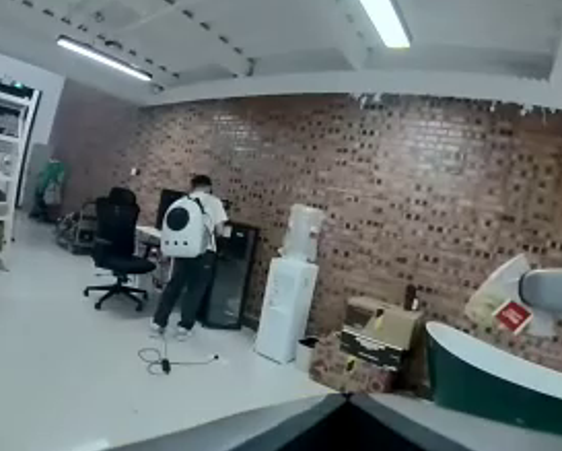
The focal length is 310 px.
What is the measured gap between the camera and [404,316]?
6.198 ft

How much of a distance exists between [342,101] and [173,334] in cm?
257.8

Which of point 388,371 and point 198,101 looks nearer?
point 388,371

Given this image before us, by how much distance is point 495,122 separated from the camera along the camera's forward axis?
76.92 inches

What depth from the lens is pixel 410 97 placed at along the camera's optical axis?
7.825ft

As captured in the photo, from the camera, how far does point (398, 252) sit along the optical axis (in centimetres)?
230.5

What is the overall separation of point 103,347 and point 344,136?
8.485 feet

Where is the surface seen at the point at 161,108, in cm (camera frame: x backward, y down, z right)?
(-460.7, -174.9, -182.1)

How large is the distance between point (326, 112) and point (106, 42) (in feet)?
8.92

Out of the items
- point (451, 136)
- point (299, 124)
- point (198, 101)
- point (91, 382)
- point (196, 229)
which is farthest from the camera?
point (198, 101)

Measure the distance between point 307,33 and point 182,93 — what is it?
221.8 cm

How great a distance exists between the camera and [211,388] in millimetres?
1933

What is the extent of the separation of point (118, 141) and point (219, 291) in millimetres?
3825

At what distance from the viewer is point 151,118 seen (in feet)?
15.55

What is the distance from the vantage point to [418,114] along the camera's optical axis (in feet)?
7.63

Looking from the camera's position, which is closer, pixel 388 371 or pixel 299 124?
pixel 388 371

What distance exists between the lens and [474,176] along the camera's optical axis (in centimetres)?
201.1

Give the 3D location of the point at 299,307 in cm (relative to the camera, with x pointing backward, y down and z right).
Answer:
(-244.2, 65.9, 13.5)

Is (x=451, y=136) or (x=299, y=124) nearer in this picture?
(x=451, y=136)

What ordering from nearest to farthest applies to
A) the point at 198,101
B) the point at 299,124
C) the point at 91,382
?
the point at 91,382 → the point at 299,124 → the point at 198,101

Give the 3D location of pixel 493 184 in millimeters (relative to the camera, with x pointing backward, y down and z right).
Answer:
(-1923, -333, 1523)

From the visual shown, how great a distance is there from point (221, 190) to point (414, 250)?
2232mm

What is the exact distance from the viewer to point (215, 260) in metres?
2.79
